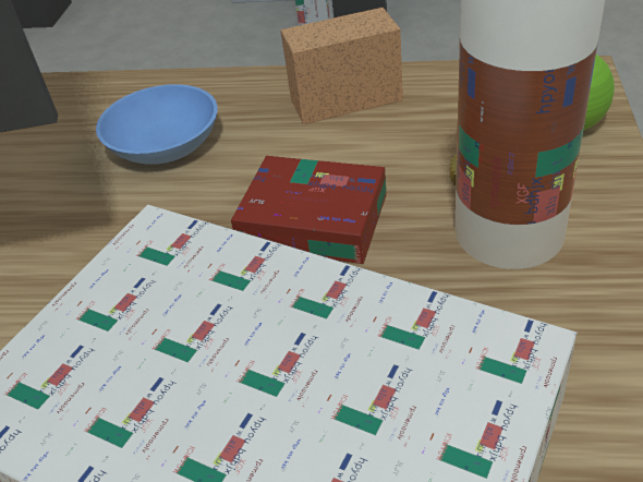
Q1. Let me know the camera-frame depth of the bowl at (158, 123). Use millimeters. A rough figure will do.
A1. It's roughly 639 millimeters from the lens.

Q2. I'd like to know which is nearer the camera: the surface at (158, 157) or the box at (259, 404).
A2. The box at (259, 404) is nearer.

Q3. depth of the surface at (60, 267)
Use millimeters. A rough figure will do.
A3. Close to 527 millimeters.

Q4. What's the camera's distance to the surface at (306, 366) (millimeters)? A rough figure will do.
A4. 367 millimeters.

